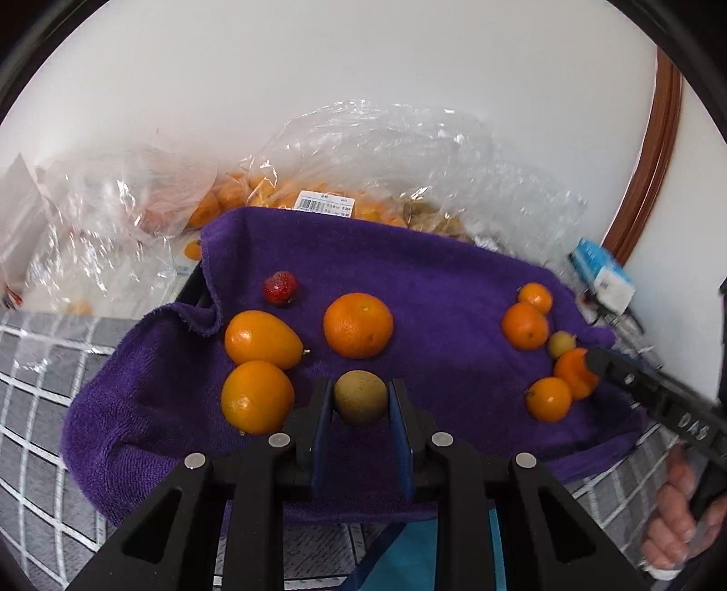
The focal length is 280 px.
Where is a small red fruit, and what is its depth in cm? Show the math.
Position in the image: (278, 288)
Opposite edges: (265, 298), (295, 279)
Span in pixels = √((295 − 265)² + (298 − 279)²) = 36 px
Real span ≈ 2.3 cm
Distance from the camera = focal length × real span / span in pixels = 280 × 2.3 / 36 = 17.9 cm
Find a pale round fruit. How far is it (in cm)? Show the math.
Position in the image: (359, 393)
Opposite edges: (361, 370), (361, 425)
Span in pixels = 425 − 370 = 55 px
Real span ≈ 2.2 cm
Distance from the camera = focal length × real span / span in pixels = 280 × 2.2 / 55 = 11.2 cm
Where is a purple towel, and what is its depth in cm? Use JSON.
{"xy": [150, 409], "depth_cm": 8.6}
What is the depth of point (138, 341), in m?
0.098
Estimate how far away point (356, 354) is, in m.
0.155
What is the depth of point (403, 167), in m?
0.288
